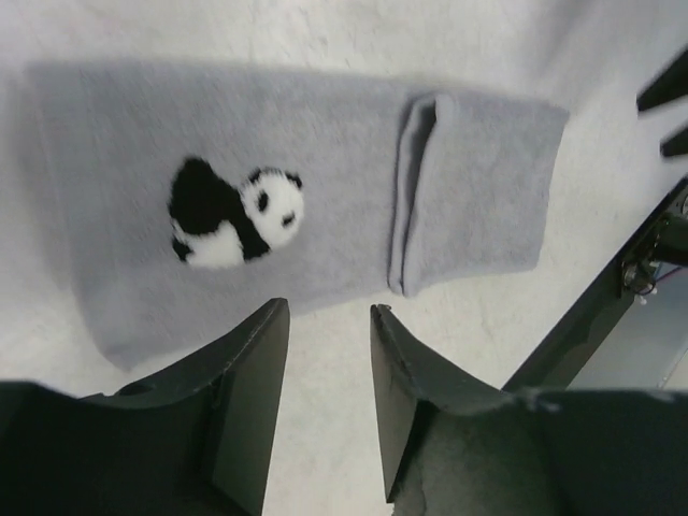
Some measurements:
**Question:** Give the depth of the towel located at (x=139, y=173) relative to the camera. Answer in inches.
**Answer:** 6.8 inches

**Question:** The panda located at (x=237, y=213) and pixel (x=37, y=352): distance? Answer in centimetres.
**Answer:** 10.1 centimetres

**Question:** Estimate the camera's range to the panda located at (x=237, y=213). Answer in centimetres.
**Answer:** 20.5 centimetres

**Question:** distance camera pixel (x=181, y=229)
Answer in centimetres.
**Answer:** 19.1 centimetres

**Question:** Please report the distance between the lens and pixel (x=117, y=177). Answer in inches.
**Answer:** 6.7 inches

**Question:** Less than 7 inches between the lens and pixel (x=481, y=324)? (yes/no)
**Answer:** No

